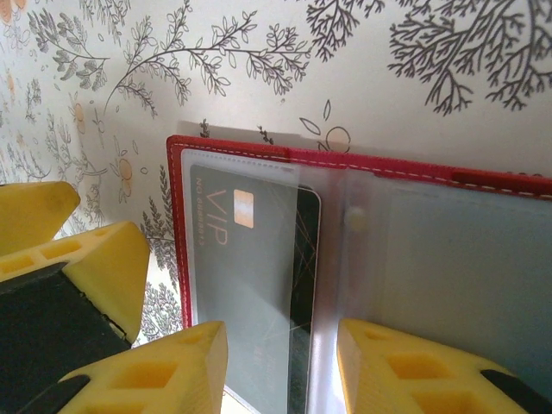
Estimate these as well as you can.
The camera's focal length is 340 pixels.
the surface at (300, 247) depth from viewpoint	99 millimeters
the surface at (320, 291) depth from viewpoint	98 millimeters
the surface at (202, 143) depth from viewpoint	118 millimeters
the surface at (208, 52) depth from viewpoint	113 millimeters
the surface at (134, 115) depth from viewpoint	154 millimeters
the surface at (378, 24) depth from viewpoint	75 millimeters
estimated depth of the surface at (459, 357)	68 millimeters
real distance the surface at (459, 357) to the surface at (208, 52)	112 millimeters
